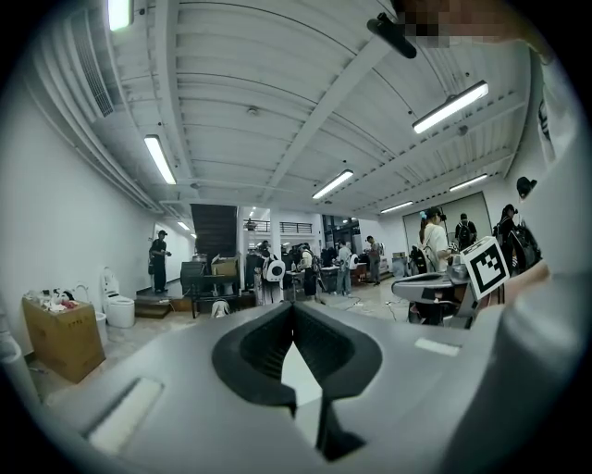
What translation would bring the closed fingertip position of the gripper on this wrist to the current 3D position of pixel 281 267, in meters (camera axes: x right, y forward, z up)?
(-0.232, 2.461, -0.566)

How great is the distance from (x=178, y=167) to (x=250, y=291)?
329.3 cm

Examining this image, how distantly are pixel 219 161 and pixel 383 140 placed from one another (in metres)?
2.888

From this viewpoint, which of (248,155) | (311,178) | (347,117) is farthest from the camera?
(311,178)

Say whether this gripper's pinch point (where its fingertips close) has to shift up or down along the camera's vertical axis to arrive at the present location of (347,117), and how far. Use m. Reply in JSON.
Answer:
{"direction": "up", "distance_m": 1.639}

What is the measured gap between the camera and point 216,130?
5.100 feet

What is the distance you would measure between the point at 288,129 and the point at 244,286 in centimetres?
362.3

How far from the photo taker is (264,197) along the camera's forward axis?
360.0 cm

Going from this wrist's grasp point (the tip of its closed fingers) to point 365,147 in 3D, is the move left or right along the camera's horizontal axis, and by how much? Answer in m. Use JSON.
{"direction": "right", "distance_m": 1.260}

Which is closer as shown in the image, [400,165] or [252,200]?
[400,165]

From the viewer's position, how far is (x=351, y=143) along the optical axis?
6.537 ft

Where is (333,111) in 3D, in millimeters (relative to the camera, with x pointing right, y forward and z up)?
(515, 1413, 1586)

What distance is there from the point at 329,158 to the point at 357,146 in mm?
551

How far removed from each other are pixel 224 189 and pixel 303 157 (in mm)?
2091

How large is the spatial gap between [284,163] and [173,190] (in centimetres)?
274.7

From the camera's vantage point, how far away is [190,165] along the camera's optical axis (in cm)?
197.2

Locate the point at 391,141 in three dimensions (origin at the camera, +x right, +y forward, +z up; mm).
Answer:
(1675, 1816, 1591)

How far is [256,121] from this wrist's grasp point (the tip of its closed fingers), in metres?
2.167

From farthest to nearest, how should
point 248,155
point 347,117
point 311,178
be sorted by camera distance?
point 311,178 > point 248,155 > point 347,117

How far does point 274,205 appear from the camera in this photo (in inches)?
158.33

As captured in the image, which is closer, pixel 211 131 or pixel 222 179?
pixel 211 131

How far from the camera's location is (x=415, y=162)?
89.24 inches

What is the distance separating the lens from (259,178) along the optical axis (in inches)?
114.58

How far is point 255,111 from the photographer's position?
1331 mm

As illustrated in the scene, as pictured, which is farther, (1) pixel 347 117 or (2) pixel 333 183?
(2) pixel 333 183

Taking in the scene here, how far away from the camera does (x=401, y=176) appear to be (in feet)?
9.298

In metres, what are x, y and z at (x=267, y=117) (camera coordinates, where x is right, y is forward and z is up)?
(-0.334, 1.477, 1.525)
